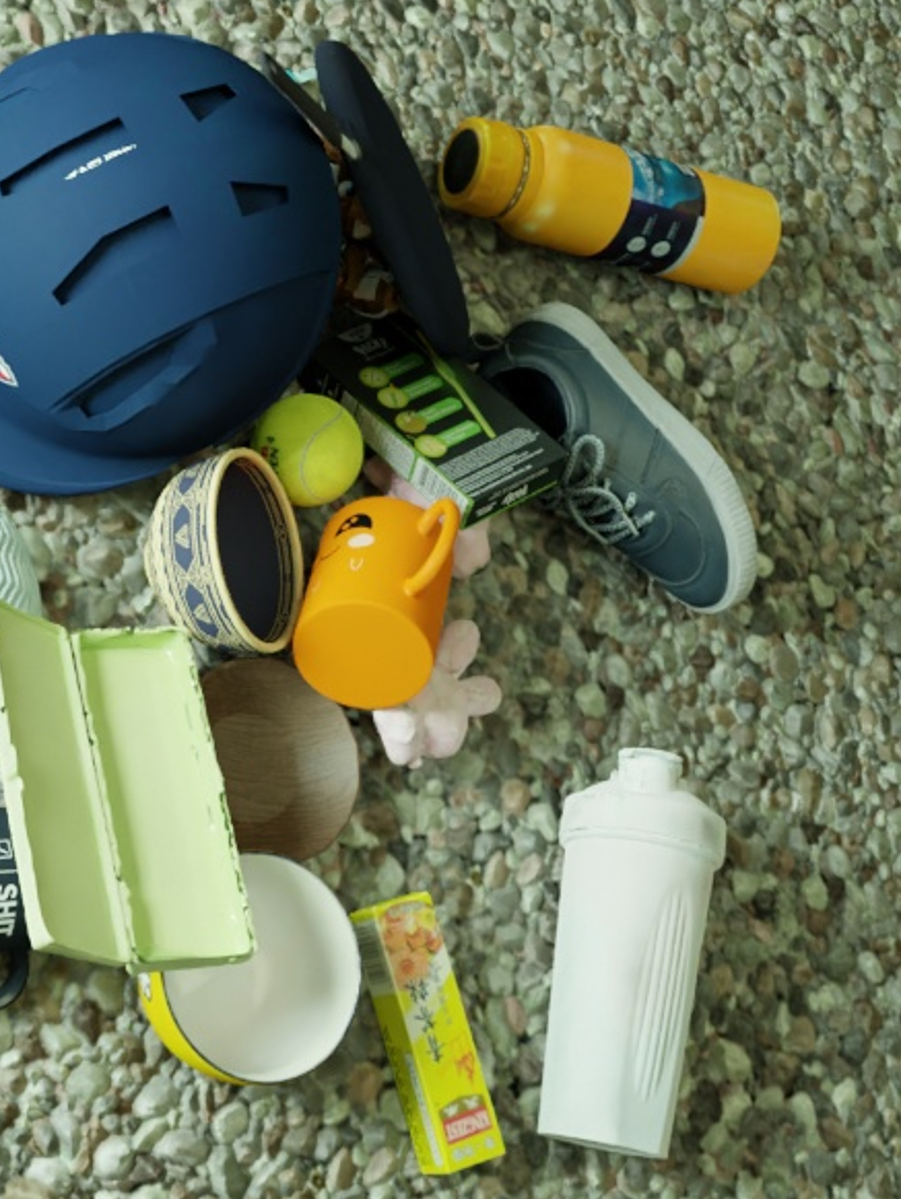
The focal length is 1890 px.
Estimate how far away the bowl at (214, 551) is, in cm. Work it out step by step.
Edges: (229, 448), (229, 655)
True span across the view: about 11.4 cm
Span in pixels = 655 - 448 = 207 px
Depth = focal length * true span / span in pixels = 1890 * 11.4 / 207 = 104.1 cm
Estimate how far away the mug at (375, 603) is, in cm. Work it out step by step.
Edges: (400, 498), (350, 708)
True span across the view: about 12.0 cm
Span in pixels = sqrt((400 - 350)^2 + (708 - 498)^2) = 216 px
Depth = focal length * true span / span in pixels = 1890 * 12.0 / 216 = 105.0 cm
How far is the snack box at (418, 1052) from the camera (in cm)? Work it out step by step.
Edges: (387, 900), (466, 1168)
True span across the view: about 15.4 cm
Span in pixels = sqrt((466 - 387)^2 + (1168 - 900)^2) = 279 px
Depth = focal length * true span / span in pixels = 1890 * 15.4 / 279 = 104.3 cm
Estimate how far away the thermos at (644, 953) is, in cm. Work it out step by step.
Edges: (659, 749), (584, 1147)
True span across the view: about 23.2 cm
Span in pixels = sqrt((659 - 584)^2 + (1147 - 749)^2) = 405 px
Depth = focal length * true span / span in pixels = 1890 * 23.2 / 405 = 108.3 cm
